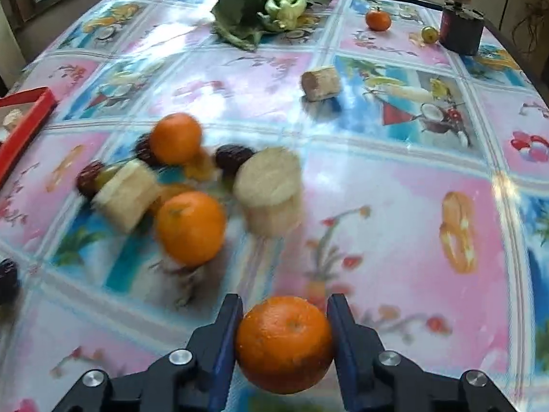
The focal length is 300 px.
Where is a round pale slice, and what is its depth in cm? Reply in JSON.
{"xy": [268, 184], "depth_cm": 13.7}
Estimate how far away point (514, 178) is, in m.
0.163
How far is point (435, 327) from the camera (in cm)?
12.1
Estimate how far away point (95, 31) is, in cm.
31.7
